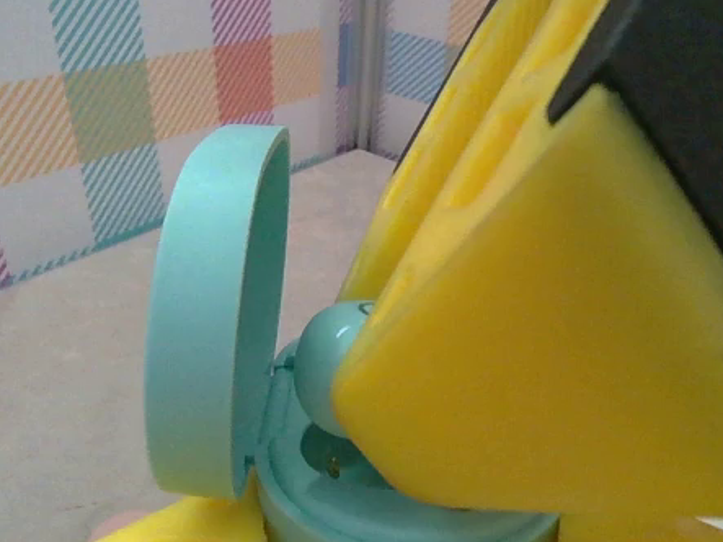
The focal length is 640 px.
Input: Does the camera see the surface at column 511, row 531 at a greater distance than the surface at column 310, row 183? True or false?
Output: False.
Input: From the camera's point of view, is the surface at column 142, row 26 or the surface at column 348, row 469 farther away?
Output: That would be the surface at column 142, row 26.
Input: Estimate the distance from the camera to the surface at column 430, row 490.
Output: Close to 57 millimetres.
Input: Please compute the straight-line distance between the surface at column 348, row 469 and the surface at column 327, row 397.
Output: That's roughly 9 millimetres.
